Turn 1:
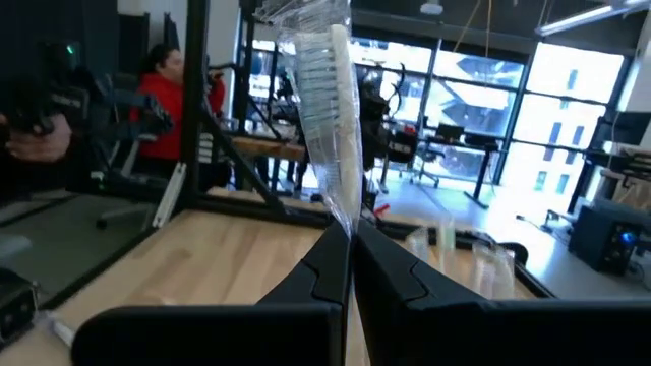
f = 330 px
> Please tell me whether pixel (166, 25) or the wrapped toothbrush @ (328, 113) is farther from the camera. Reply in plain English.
When pixel (166, 25) and the wrapped toothbrush @ (328, 113) are compared by camera distance, the farther is pixel (166, 25).
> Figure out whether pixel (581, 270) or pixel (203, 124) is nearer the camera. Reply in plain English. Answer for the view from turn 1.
Between pixel (203, 124) and pixel (581, 270), the one more in the foreground is pixel (203, 124).
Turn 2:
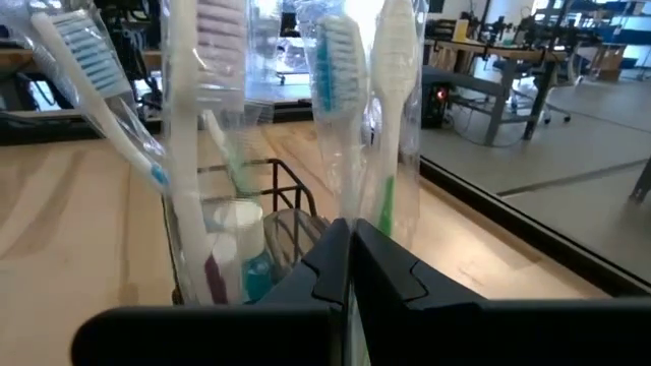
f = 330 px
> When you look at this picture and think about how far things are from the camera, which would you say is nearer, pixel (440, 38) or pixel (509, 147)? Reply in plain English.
Between pixel (440, 38) and pixel (509, 147), the one that comes first in depth is pixel (509, 147).
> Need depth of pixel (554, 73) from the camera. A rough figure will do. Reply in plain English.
Seen from the camera, pixel (554, 73) lies at a depth of 3.1 m.
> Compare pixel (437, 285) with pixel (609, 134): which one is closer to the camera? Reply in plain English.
Between pixel (437, 285) and pixel (609, 134), the one that comes first in depth is pixel (437, 285).
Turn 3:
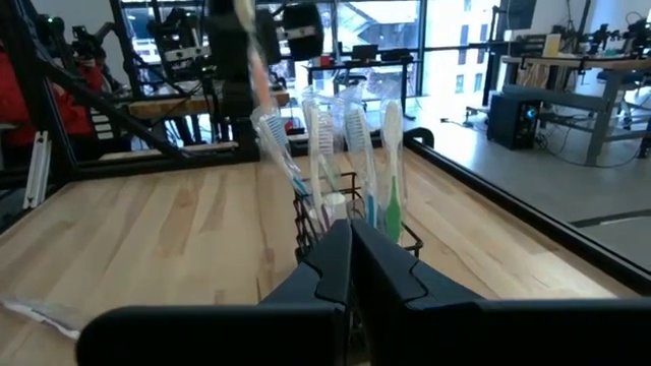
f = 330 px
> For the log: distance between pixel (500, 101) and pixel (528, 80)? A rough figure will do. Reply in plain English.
From pixel (500, 101) to pixel (528, 80) it is 0.6 m.
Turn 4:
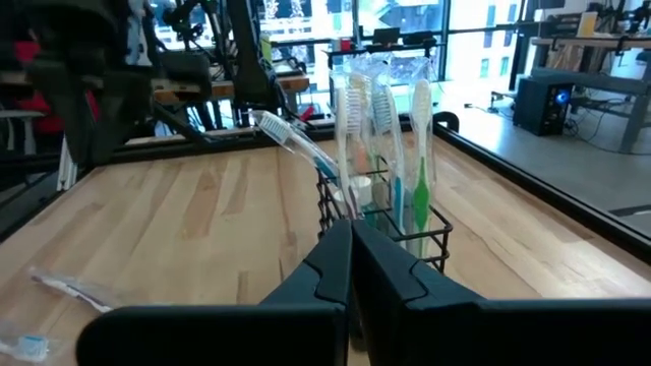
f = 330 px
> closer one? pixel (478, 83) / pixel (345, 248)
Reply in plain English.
Measured from the camera, the closer of pixel (478, 83) and pixel (345, 248) is pixel (345, 248).
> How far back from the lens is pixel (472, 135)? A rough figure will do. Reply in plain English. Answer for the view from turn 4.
The camera is separated from pixel (472, 135) by 3.1 m.
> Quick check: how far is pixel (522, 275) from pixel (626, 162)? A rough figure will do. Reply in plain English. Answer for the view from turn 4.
The distance from pixel (522, 275) to pixel (626, 162) is 2.9 m.
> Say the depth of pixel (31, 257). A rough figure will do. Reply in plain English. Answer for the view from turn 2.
Along the camera's viewing axis, pixel (31, 257) is 0.3 m out.
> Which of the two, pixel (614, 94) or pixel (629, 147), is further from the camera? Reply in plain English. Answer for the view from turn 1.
As for pixel (614, 94) and pixel (629, 147), the farther away is pixel (614, 94).
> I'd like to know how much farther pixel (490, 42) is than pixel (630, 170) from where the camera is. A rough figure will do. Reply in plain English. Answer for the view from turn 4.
The camera's distance to pixel (490, 42) is greater than its distance to pixel (630, 170) by 2.2 m.
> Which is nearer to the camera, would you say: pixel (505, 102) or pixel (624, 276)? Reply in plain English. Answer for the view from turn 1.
Checking pixel (505, 102) against pixel (624, 276), the one with less depth is pixel (624, 276).
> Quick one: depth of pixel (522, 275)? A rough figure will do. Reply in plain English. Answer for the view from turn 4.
Along the camera's viewing axis, pixel (522, 275) is 0.3 m out.
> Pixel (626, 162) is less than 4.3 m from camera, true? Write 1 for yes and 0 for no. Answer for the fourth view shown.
1
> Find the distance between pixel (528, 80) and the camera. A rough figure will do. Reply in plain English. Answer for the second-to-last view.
The camera is separated from pixel (528, 80) by 3.4 m.
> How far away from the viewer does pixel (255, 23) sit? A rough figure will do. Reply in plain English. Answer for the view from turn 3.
Pixel (255, 23) has a depth from the camera of 0.4 m.
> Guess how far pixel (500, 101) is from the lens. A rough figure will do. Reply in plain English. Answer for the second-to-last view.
The camera's distance to pixel (500, 101) comes out to 3.2 m.
